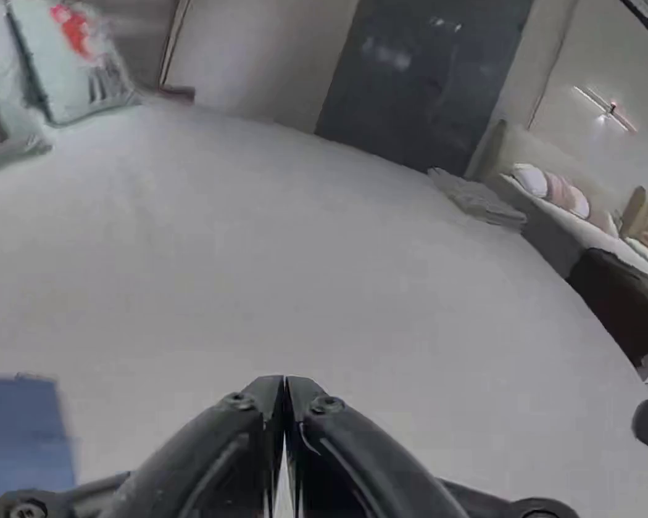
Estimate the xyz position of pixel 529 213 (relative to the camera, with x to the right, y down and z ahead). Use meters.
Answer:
(1.512, -0.305, 2.287)

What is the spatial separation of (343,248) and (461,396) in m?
0.327

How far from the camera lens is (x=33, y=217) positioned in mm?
384

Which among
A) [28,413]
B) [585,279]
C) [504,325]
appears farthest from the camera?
[585,279]

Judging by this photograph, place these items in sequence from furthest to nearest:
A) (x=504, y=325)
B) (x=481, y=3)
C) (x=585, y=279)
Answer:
1. (x=481, y=3)
2. (x=585, y=279)
3. (x=504, y=325)

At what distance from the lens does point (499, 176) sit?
275.1cm

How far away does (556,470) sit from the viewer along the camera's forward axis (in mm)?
336

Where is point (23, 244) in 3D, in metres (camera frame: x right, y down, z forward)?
(-0.384, -0.011, 0.339)

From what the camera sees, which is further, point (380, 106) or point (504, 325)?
point (380, 106)

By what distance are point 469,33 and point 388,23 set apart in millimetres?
715

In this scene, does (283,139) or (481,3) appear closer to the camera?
(283,139)

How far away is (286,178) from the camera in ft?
2.707

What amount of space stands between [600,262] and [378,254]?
173.2 cm

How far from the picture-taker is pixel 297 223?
64.4cm

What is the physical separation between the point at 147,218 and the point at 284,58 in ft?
8.079

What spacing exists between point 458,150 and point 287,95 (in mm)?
1592

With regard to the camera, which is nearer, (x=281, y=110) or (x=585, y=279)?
(x=585, y=279)

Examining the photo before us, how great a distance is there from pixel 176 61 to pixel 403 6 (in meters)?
1.884

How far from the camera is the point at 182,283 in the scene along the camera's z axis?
409 millimetres

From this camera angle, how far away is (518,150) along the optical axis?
270.0cm

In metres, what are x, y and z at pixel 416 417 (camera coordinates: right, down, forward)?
(0.104, 0.176, 0.359)

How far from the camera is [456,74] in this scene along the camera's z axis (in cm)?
257.7

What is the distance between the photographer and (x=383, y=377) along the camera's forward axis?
1.306ft
